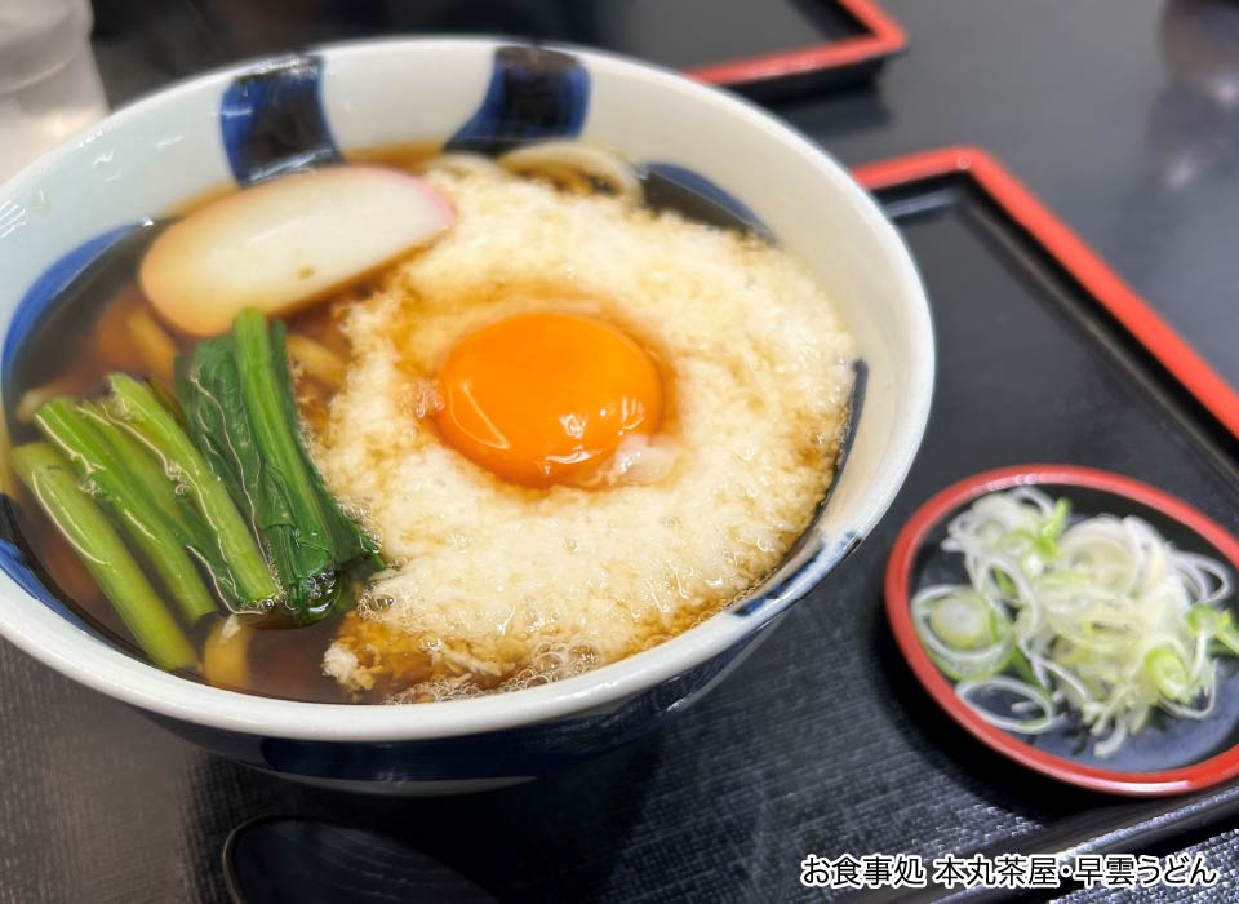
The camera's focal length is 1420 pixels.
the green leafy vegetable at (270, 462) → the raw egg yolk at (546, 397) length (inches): 1.9
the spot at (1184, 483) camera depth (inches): 11.0
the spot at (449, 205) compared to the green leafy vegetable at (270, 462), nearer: green leafy vegetable at (270, 462)
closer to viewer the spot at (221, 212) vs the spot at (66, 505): spot at (66, 505)
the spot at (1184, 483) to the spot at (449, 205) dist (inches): 6.1
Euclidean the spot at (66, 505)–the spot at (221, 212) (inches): 3.0
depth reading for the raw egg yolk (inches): 9.9
